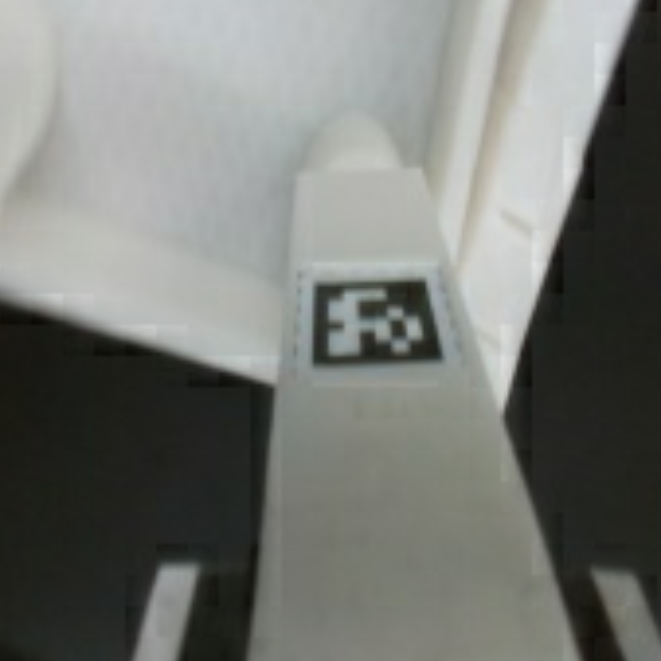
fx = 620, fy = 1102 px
Depth reading at pixel <616, 174>?
0.188 m.

Distance, pixel <643, 9> to pixel <529, 412>?
0.079 m.

Can you tell how far pixel <279, 307> is from the camera?
0.184 m.

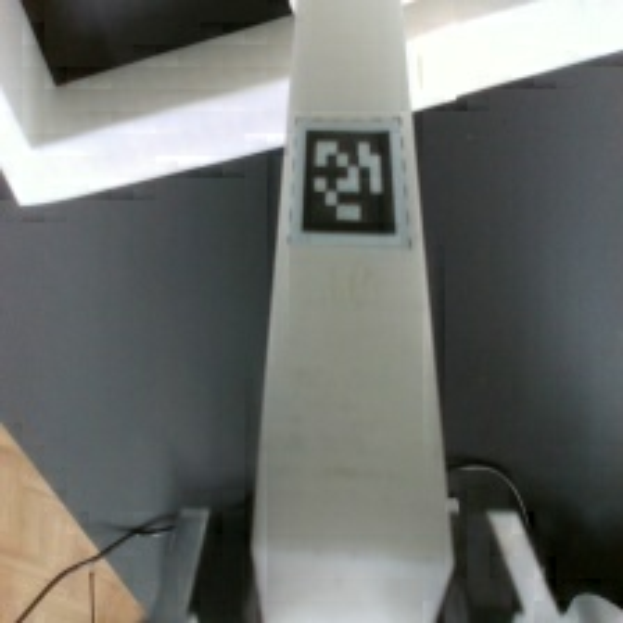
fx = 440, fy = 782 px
Depth reading at pixel <273, 123>?
0.209 m.

Distance, pixel <76, 120> to pixel <151, 43>?
0.043 m.

Can you tell how far pixel <318, 212> is from the camera?
0.088 m.

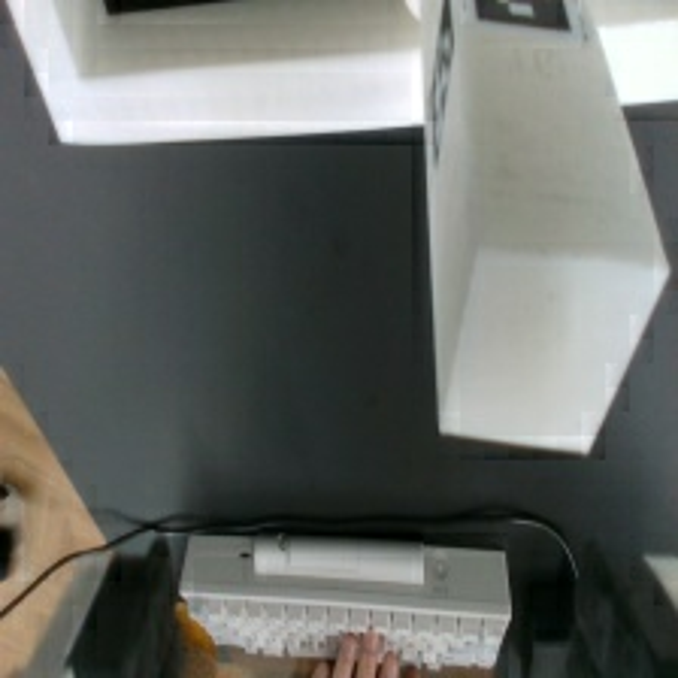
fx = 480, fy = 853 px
Depth reading at pixel <485, 603>?
0.409 m.

Distance, pixel <301, 497> to pixel <413, 246>?
0.196 m.

Can you tell how far pixel <622, 273> is from the camera?
0.077 m.

